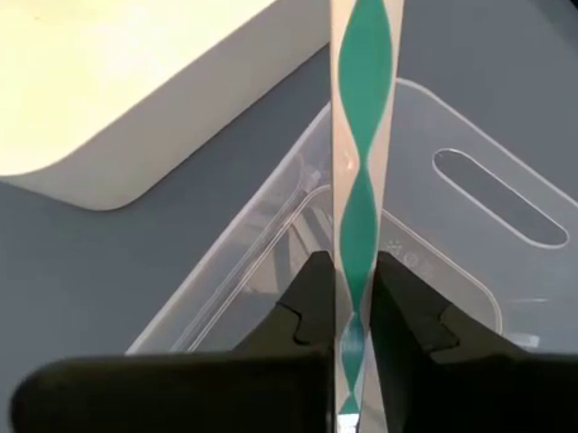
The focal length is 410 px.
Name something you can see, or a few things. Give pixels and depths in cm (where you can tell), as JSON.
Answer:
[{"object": "clear tray", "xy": [501, 260]}, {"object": "thin silver utensil handle", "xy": [364, 176], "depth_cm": 8.8}]

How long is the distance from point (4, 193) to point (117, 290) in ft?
0.222

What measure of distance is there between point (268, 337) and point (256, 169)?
5.81 inches

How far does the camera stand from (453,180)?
0.215 metres

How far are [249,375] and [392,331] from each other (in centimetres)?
5.4

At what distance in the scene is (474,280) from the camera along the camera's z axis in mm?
202

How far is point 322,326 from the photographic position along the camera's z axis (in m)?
0.068

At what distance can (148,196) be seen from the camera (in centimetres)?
19.6

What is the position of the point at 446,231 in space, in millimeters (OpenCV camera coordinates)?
(81, 8, 207)

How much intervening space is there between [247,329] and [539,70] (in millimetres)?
228

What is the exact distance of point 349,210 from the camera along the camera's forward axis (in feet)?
0.297

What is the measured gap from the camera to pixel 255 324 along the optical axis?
7.28 inches

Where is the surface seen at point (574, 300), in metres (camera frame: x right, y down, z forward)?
(0.150, 0.044, 0.206)

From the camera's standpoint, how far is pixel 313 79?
0.220 meters

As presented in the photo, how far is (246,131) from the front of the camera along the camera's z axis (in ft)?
0.684

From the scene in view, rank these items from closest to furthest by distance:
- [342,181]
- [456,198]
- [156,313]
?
[342,181] < [156,313] < [456,198]

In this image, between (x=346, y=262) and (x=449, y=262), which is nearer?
(x=346, y=262)

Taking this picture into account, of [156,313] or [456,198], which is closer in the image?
[156,313]
